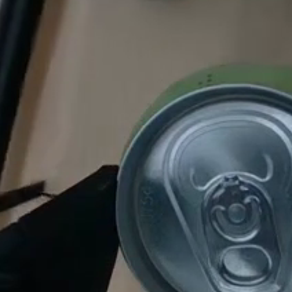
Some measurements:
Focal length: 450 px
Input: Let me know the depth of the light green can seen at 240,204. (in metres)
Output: 0.091 m
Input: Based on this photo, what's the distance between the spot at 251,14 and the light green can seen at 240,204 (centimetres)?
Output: 14.7 cm
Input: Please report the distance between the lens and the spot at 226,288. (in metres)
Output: 0.095 m
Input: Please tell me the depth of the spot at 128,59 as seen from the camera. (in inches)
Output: 9.5 in
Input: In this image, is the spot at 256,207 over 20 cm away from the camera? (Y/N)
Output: N
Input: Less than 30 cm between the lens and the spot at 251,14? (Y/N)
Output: Y
